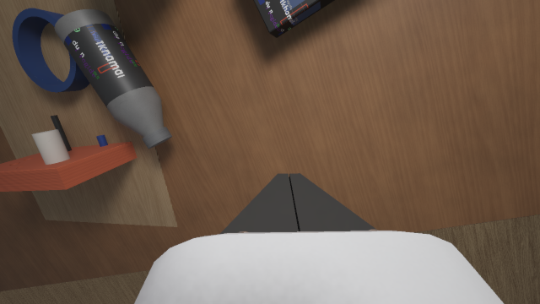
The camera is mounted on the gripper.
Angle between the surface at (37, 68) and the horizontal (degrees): 90
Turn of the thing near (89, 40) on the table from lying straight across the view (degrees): 61
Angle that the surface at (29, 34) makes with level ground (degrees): 90
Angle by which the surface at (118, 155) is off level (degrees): 90
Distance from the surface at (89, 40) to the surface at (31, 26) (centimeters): 13.1
